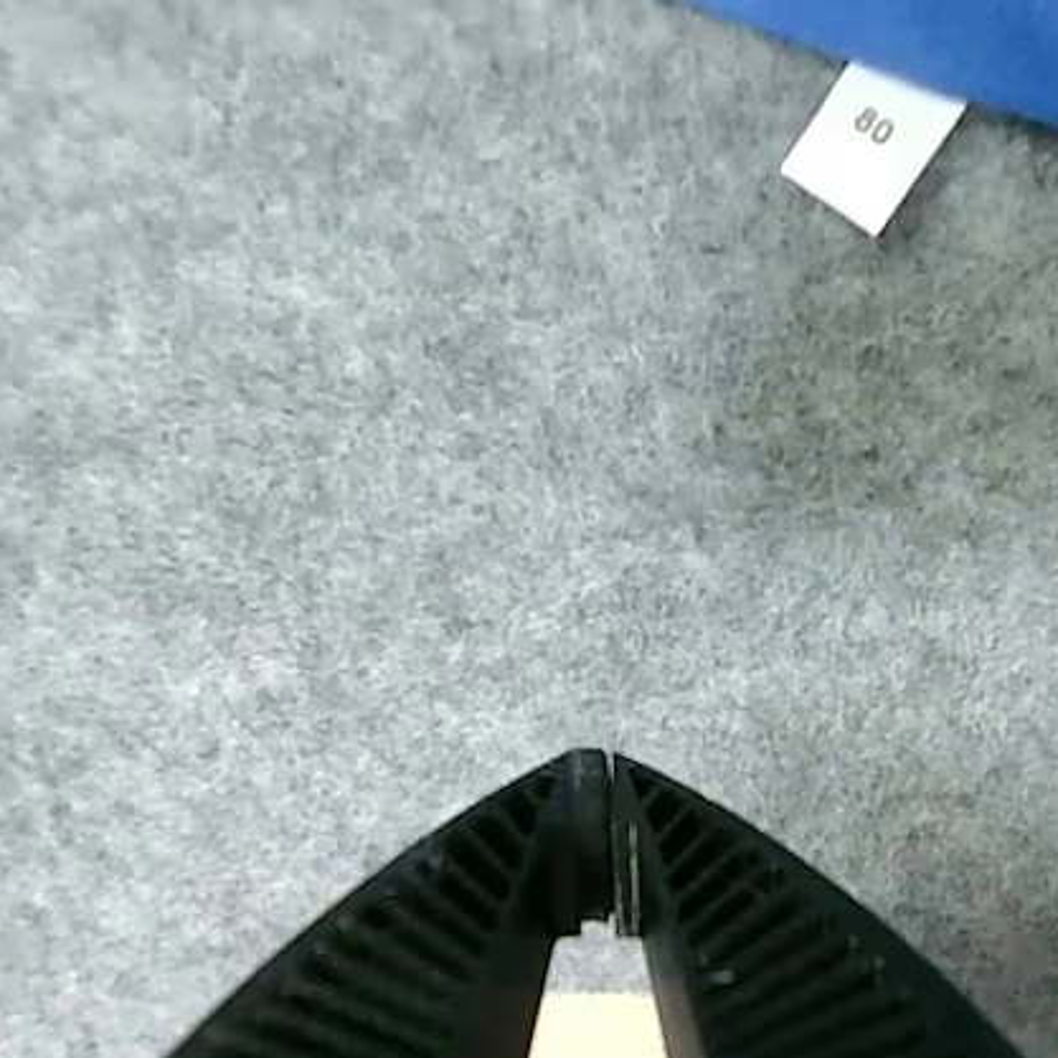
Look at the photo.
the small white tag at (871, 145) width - 0.014 metres
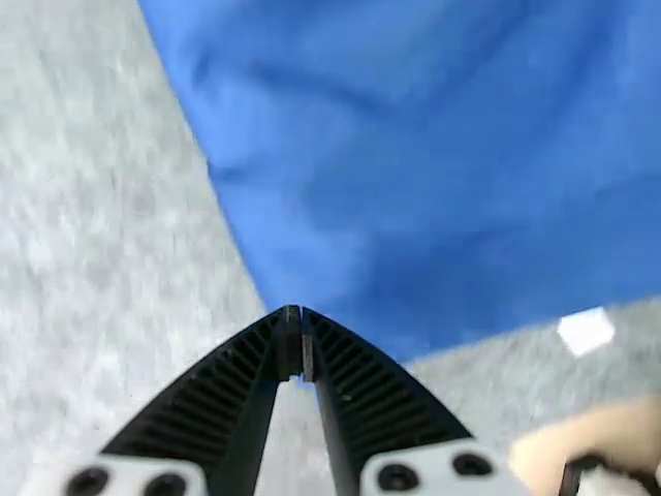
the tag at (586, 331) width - 0.020 metres
